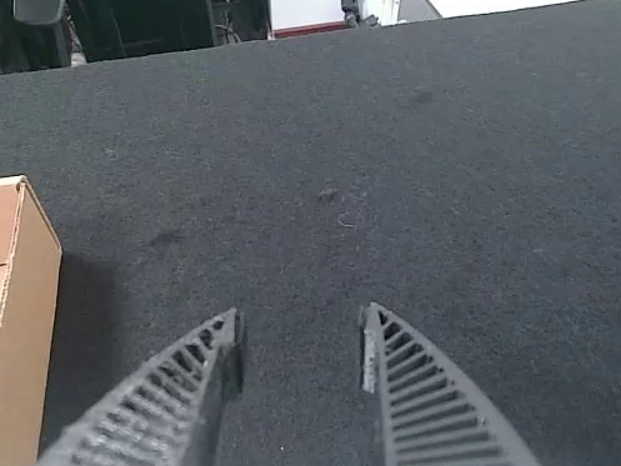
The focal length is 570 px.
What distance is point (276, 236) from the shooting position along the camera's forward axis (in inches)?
14.06

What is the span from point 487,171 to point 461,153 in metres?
0.02

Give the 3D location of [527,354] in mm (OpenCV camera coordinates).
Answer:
(113, 63, 299)

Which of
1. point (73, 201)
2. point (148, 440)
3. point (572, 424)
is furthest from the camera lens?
point (73, 201)

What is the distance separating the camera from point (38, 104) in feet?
1.51

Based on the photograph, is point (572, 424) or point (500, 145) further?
point (500, 145)

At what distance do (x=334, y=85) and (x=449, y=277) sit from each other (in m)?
0.20

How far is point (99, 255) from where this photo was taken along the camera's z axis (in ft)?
1.16

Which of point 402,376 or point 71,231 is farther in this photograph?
point 71,231

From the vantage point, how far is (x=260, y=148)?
414mm

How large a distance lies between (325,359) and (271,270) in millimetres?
67

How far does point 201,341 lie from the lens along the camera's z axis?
0.377 feet

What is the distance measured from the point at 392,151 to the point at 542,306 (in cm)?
15.0

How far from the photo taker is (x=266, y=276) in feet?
1.11

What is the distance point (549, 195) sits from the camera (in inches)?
14.71

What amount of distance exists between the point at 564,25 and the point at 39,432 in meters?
0.51

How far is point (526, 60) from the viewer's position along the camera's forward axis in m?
0.47

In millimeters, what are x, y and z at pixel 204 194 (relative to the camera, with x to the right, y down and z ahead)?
(-73, -26, 384)

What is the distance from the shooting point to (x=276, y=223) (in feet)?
1.20

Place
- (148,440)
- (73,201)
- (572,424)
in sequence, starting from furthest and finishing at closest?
(73,201) > (572,424) > (148,440)

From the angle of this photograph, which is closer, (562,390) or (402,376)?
(402,376)

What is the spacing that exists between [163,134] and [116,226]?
9.4 centimetres

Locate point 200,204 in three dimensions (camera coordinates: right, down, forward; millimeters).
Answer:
(-74, -19, 378)
